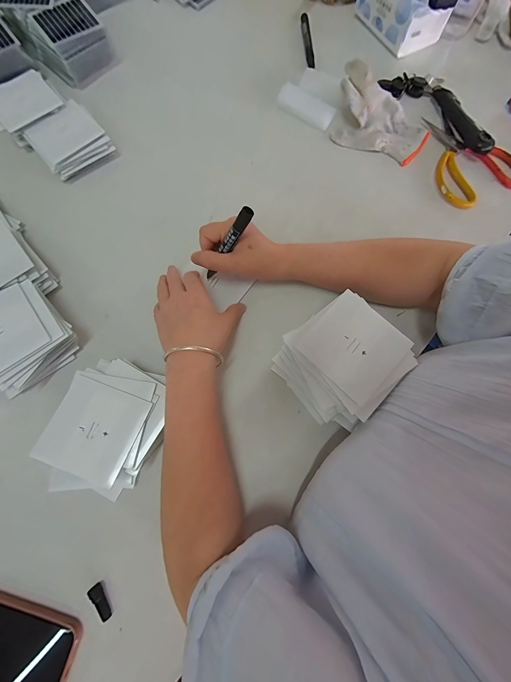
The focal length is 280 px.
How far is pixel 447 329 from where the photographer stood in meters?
0.32

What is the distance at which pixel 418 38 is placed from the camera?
0.49 m

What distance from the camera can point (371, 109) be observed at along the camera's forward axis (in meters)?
0.45

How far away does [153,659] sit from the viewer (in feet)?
0.97

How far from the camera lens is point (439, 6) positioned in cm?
45.4

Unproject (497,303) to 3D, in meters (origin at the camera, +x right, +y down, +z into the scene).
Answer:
(0.235, -0.036, 0.272)

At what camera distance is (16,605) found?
0.955 feet

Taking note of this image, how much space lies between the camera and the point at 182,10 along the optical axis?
1.716ft

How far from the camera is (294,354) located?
0.978ft

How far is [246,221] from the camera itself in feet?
0.98

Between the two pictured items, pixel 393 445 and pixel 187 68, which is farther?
pixel 187 68

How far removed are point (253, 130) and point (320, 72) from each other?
144mm

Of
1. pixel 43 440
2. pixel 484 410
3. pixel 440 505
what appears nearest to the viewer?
pixel 440 505

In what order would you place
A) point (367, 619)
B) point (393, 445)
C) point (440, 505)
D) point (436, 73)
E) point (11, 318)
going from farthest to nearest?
point (436, 73)
point (11, 318)
point (393, 445)
point (440, 505)
point (367, 619)

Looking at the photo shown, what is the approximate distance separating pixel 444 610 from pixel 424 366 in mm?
194

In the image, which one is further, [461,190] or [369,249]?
[461,190]

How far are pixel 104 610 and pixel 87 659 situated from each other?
0.04 meters

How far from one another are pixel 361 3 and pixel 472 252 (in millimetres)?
551

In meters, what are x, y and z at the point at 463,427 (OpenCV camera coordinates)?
(0.162, 0.067, 0.219)

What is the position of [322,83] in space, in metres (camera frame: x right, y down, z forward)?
(0.113, -0.430, 0.468)

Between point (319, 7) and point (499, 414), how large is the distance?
75.5cm

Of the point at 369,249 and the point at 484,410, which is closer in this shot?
the point at 484,410

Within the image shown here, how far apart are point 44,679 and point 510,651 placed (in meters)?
0.41
